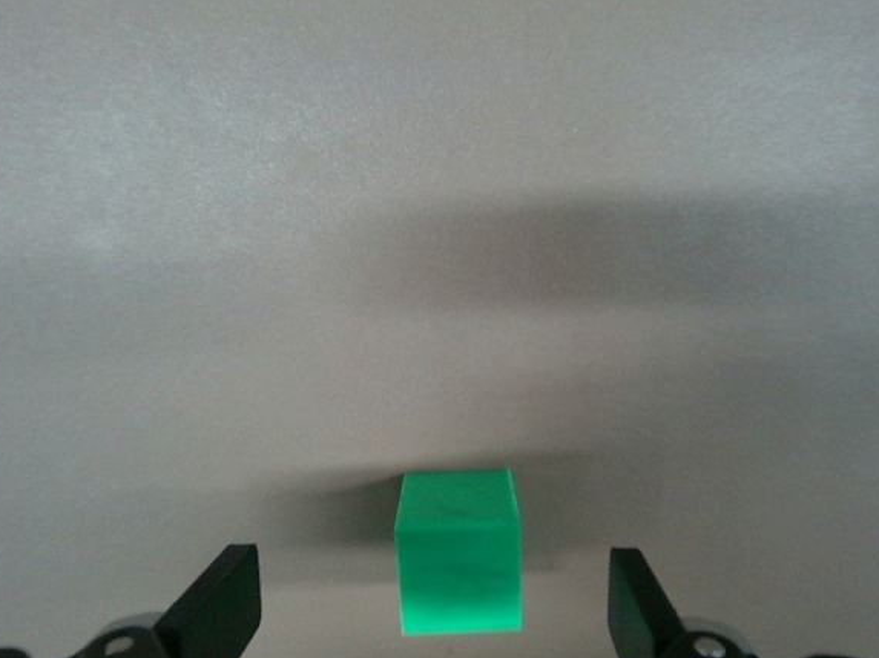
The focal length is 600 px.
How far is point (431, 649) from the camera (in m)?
0.197
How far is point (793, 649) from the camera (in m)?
0.201
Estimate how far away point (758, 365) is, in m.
0.178
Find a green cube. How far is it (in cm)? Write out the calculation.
Pixel: (459, 534)
Edge pixels: (455, 473), (461, 632)
Span in the image = √((461 − 455)² + (632 − 473)²) = 159 px
True span ≈ 4.5 cm
Depth = focal length × true span ÷ span in the image = 600 × 4.5 ÷ 159 = 17.0 cm
